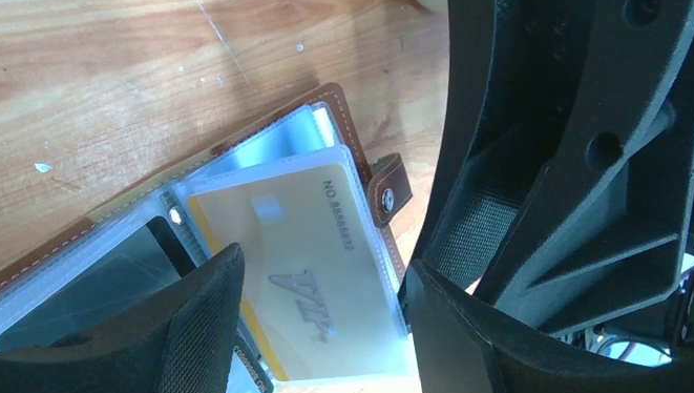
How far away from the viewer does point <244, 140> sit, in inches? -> ~6.6 in.
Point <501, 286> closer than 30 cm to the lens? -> Yes.
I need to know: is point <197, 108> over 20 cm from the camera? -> No.
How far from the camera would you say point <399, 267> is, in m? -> ~0.240 m.
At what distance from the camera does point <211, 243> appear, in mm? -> ~148 mm.
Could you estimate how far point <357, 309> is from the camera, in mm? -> ~147 mm.
